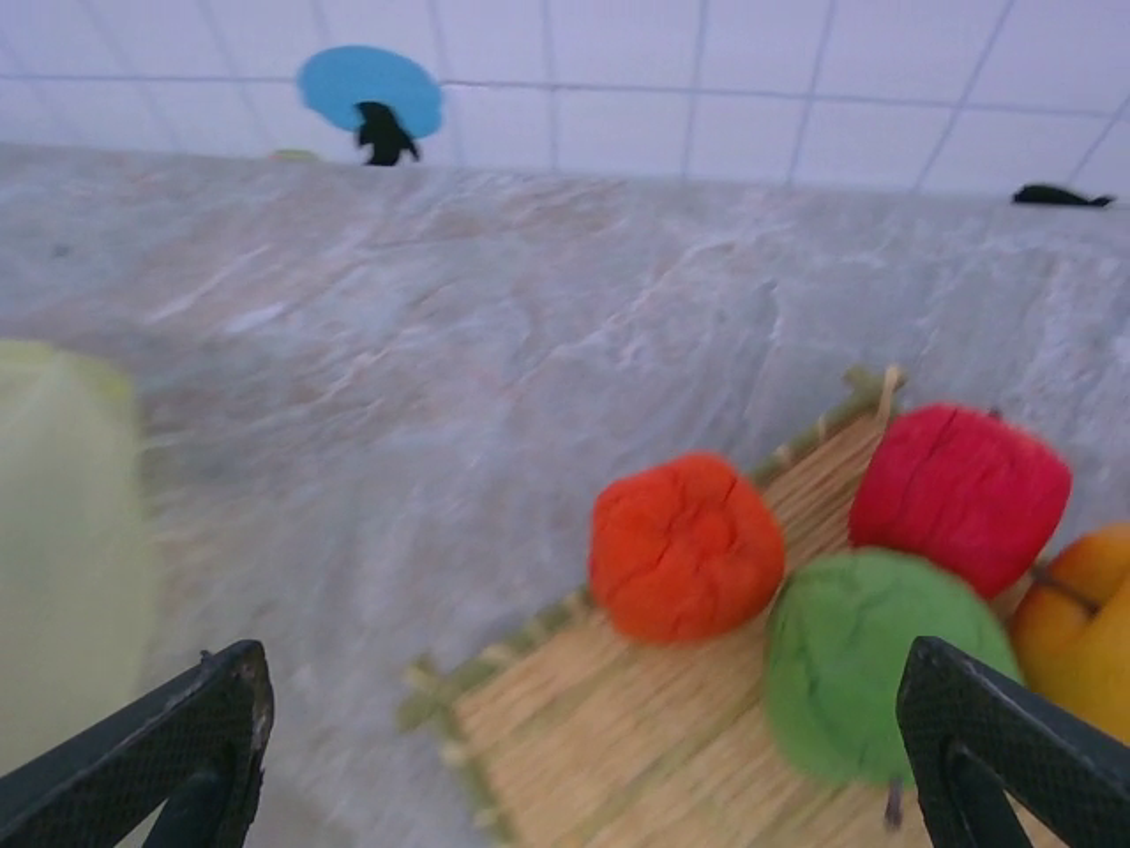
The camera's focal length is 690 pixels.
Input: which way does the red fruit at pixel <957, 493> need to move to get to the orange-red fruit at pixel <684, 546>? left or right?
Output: left
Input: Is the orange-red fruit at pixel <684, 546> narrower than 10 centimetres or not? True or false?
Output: true
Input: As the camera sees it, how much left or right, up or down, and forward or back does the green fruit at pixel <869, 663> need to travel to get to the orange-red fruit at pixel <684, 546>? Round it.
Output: left 4 centimetres, up 2 centimetres, forward 3 centimetres
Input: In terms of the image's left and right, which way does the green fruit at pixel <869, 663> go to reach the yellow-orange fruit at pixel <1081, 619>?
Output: right
